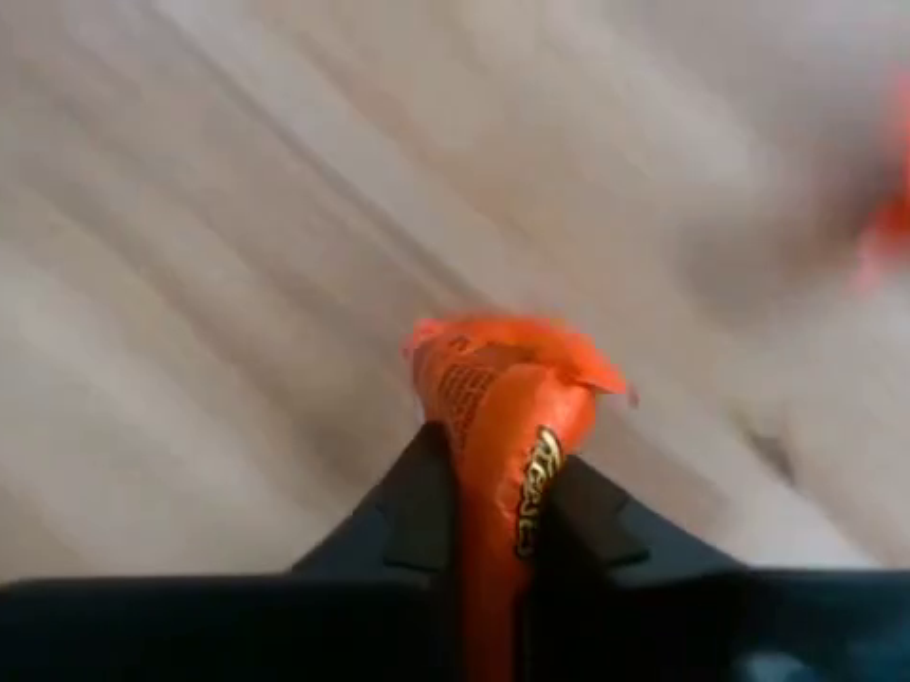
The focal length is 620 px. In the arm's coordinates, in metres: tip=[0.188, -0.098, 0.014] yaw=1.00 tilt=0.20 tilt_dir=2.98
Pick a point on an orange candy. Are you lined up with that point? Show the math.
Orange candy: at (501, 432)
Going straight down, the gripper lands at: (483, 447)
Offset right in the image ~ 0.002 m
Offset up in the image ~ 0.010 m
Image right, in the arm's axes = (cos(yaw), sin(yaw)) = (cos(1.00), sin(1.00)) = (0.540, 0.841)
Image up, in the arm's axes = (-sin(yaw), cos(yaw)) = (-0.841, 0.540)
Move = offset right * image right + offset up * image up = 0.002 * (0.540, 0.841) + 0.010 * (-0.841, 0.540) = (-0.007, 0.007) m
Goal = tip + move = (0.188, -0.098) + (-0.007, 0.007) = (0.181, -0.091) m
Length of the move = sqrt((-0.007)**2 + 0.007**2) = 0.010 m
Lined up (within 0.02 m)? 0.010 < 0.02, so yes
